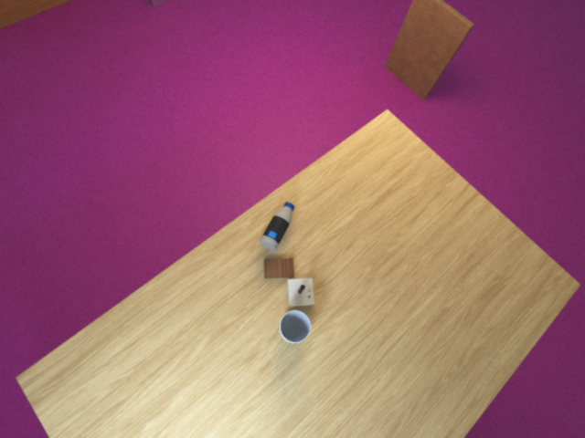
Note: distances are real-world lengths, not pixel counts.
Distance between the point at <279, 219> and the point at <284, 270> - 5.2 inches
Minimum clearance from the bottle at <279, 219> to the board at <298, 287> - 3.2 inches
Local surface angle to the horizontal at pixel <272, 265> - 0 deg
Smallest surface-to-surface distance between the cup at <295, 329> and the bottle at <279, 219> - 6.5 inches
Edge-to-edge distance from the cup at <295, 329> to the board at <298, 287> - 0.9 inches
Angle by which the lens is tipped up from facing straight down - 23 deg
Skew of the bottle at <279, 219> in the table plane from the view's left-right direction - 63 deg
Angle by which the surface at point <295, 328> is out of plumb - 88 deg
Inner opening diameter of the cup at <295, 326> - 2.6 inches
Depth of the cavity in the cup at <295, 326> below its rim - 3.1 inches
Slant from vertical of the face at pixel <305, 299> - 87 deg
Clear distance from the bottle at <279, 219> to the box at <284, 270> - 0.8 inches
